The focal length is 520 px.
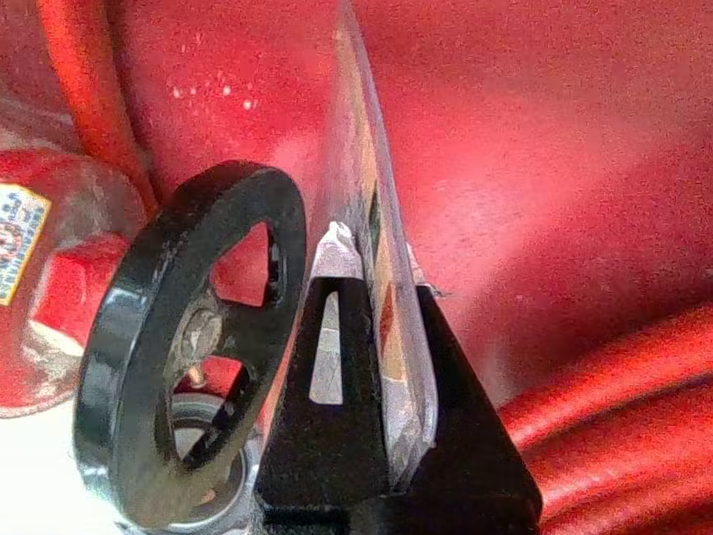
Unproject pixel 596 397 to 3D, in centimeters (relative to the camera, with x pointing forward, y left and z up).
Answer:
(21.6, -9.6, -5.3)

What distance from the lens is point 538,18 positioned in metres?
0.196

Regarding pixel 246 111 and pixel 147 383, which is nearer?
pixel 147 383

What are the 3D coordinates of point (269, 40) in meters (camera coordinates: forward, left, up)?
(0.238, 0.041, 0.106)

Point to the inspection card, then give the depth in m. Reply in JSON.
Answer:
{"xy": [366, 176], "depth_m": 0.140}

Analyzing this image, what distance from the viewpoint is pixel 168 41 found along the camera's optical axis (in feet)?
0.835

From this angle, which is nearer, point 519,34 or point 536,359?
point 519,34

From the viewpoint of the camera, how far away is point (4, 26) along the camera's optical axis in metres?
0.281

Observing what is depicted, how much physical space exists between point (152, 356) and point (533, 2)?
183mm

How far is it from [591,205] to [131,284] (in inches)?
7.48

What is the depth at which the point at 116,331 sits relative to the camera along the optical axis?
0.150 m

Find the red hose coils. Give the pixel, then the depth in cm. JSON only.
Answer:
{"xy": [670, 423], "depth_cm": 19.5}

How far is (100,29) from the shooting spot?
240 millimetres

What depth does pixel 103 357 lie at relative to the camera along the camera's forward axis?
0.150 m

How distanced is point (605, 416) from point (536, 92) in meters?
0.132

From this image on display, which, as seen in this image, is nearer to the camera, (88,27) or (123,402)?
(123,402)

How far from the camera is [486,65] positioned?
21.2cm

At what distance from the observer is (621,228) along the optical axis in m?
0.233

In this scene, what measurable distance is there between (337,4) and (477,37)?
60 mm
